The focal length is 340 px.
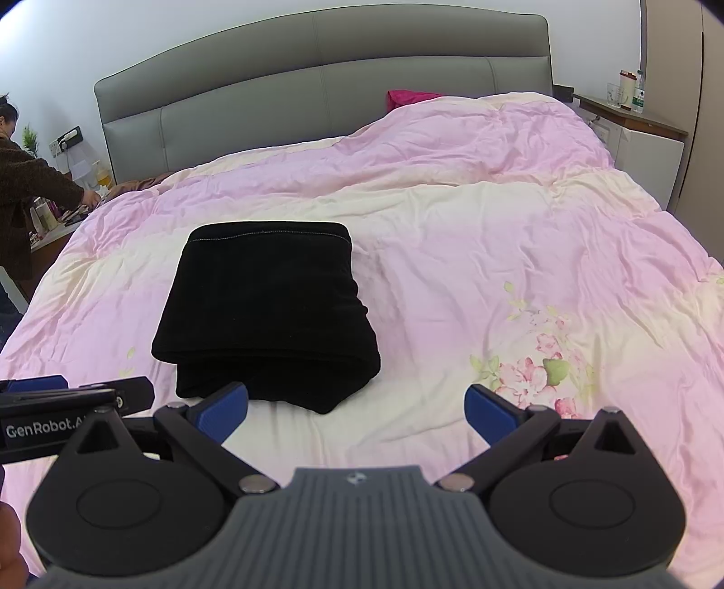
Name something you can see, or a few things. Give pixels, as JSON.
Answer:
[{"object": "white nightstand", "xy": [643, 136]}]

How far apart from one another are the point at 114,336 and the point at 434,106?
957 millimetres

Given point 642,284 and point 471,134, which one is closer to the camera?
point 642,284

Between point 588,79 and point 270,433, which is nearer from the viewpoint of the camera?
point 270,433

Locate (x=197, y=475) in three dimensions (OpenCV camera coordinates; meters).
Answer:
(-0.032, 0.034, 0.055)

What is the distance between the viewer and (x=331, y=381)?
352 mm

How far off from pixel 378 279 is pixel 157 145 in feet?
3.613

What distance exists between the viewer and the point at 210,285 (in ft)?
1.264

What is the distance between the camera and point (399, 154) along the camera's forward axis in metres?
0.721

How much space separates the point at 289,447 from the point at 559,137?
1000mm

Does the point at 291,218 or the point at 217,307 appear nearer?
the point at 217,307

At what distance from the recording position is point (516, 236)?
1.731ft

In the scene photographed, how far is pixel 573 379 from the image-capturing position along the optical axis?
12.65 inches

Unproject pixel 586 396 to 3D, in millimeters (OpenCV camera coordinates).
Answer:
(254, 103, 304)

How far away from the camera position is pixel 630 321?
0.376 m

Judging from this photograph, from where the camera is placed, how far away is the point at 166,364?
41.6cm

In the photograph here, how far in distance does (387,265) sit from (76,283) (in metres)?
0.714

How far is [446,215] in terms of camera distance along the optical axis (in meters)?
0.590
